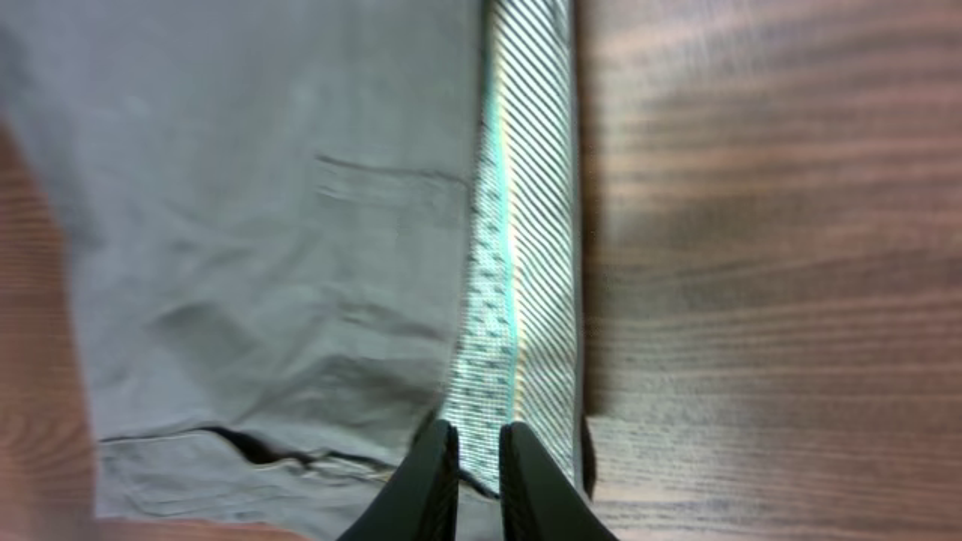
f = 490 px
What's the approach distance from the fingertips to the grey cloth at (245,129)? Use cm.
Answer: 14.2 cm
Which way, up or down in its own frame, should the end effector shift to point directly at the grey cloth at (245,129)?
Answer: up
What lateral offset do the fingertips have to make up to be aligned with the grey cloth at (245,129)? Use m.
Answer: 0.100 m to the left
